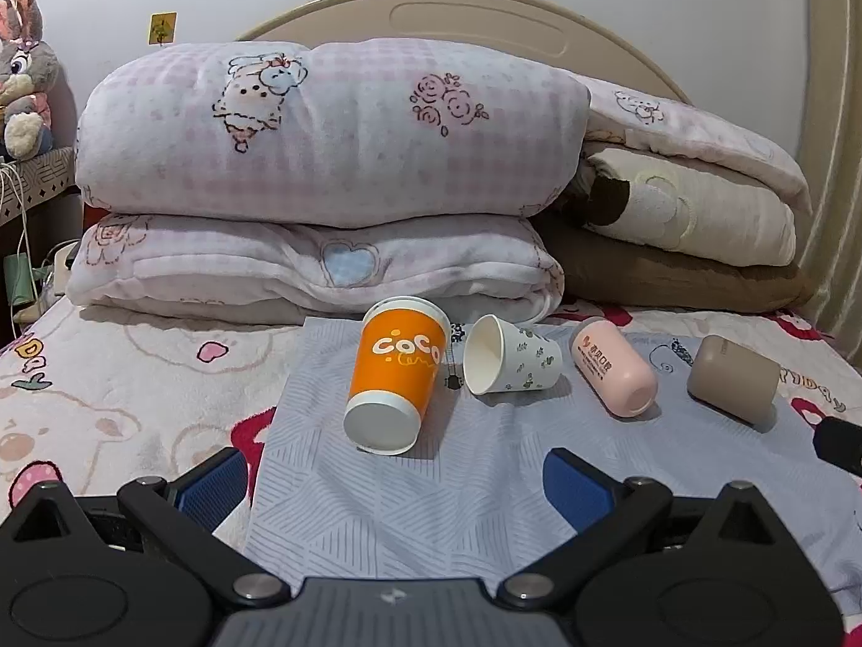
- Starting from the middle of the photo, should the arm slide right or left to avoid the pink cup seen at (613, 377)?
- left
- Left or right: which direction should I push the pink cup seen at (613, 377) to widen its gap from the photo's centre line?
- right
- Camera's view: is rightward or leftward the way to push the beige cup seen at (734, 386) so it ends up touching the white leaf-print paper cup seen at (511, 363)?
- leftward
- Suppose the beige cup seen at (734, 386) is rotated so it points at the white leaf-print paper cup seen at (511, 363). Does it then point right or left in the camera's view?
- left
